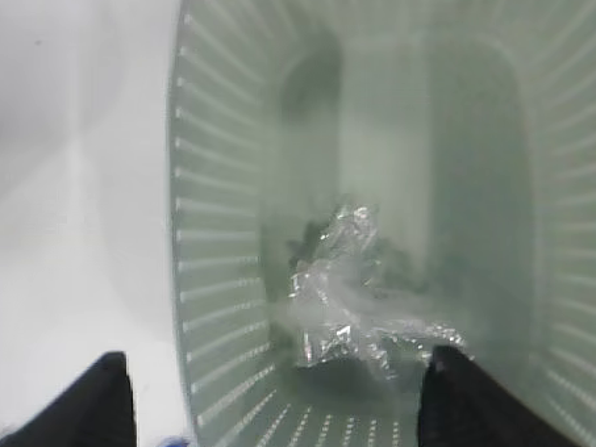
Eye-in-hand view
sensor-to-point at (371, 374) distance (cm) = 29.4
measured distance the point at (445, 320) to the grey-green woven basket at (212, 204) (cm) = 11.6
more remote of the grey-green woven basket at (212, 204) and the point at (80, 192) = point at (80, 192)
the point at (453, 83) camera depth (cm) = 29.8
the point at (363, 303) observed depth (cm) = 28.7
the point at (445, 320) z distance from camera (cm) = 29.0
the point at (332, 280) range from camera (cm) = 28.7
